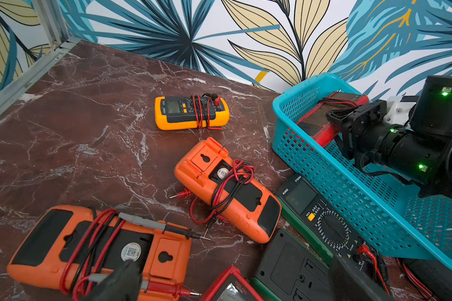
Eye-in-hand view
<question>How far across, left or right, is the basket @ (409, 226) from the jaws (centimetres)?</question>
<answer>24.0 centimeters to the right</answer>
<question>How far across, left or right, is the orange multimeter @ (251, 211) from the jaws (centimetres)?</question>
<answer>2.5 centimeters to the right</answer>
<question>How far across, left or right, is the face-up green meter @ (309, 213) from the jaws (centimetres)?</question>
<answer>12.6 centimeters to the right</answer>
<question>Along the approach vector, what's the offset from the TCP to the basket @ (409, 226) (centimetres)?</question>
<answer>13.8 centimeters</answer>
<question>Given the gripper's current pointing direction, how far ahead of the fingertips is the orange multimeter @ (251, 211) (centimetres)?</question>
<answer>16.1 centimeters</answer>
